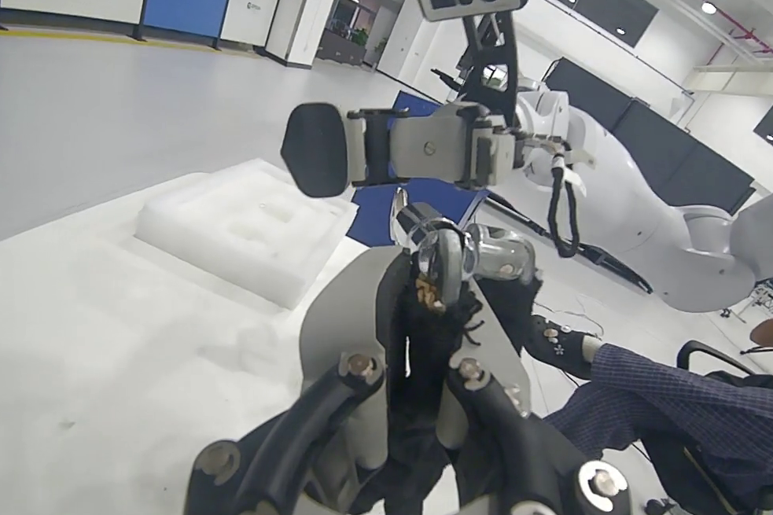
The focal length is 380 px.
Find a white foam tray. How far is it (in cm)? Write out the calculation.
Pixel: (244, 222)
Edges: (180, 189), (327, 260)
Apparent size = √((327 − 180)² + (260 − 189)²) = 163 px
Actual size ≈ 20.4 cm
Distance from the camera = focal length × actual size ÷ apparent size = 380 × 20.4 ÷ 163 = 47.6 cm
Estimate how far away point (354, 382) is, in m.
0.084
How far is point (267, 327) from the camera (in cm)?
40.3
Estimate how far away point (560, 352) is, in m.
0.986
